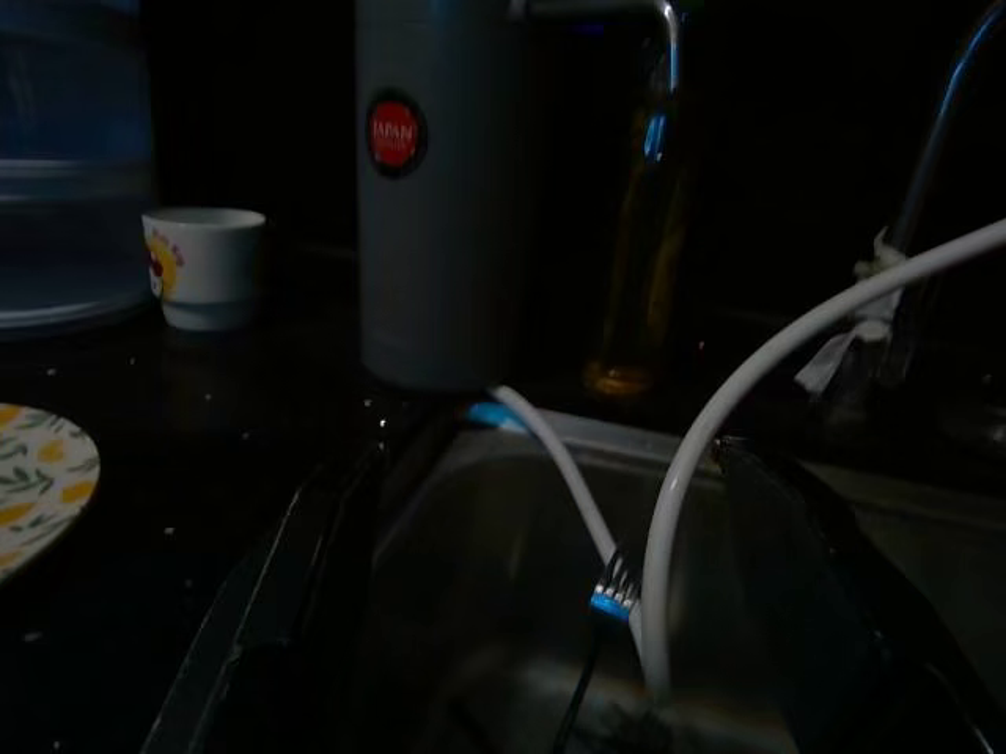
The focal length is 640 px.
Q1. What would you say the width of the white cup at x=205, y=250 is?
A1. My estimate is 7.5 cm.

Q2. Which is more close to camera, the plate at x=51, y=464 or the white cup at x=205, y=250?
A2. The plate is closest.

